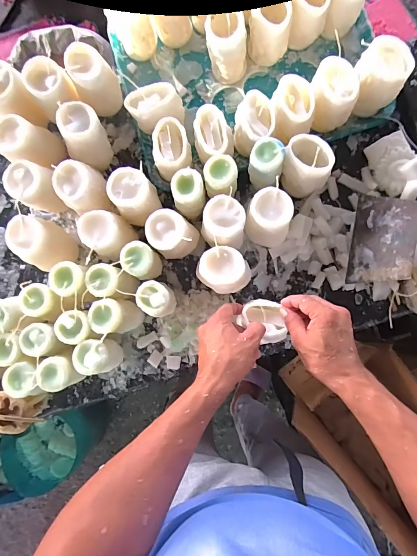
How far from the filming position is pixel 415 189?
1.697 ft

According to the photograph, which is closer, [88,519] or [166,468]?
[88,519]

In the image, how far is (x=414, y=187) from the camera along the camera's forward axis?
51.7 cm

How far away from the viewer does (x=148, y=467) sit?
347 millimetres

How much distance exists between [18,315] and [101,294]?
5.19 inches

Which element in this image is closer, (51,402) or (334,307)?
(334,307)

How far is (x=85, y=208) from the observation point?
529mm

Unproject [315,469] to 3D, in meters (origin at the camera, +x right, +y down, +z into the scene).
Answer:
(0.178, 0.316, 0.554)

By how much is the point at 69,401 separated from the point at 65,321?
0.579ft

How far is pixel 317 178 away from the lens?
1.700 ft

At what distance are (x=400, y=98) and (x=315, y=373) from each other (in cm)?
47.8

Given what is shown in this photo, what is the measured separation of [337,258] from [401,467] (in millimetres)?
320

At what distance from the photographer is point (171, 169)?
52.3 cm

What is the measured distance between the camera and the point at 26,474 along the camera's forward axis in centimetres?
102.3

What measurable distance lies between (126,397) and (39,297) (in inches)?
33.73

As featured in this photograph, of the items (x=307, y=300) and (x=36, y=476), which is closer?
(x=307, y=300)

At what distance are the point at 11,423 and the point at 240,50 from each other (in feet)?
2.270

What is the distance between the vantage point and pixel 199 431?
1.271 ft

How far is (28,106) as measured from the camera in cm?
54.2

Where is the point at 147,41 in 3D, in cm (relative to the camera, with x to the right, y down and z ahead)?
(-10.5, -40.5, 57.4)

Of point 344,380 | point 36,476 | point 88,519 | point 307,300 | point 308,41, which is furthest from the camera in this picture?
point 36,476

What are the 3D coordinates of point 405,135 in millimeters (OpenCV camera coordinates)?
(324, -234, 551)

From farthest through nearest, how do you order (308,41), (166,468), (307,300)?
(308,41) → (307,300) → (166,468)
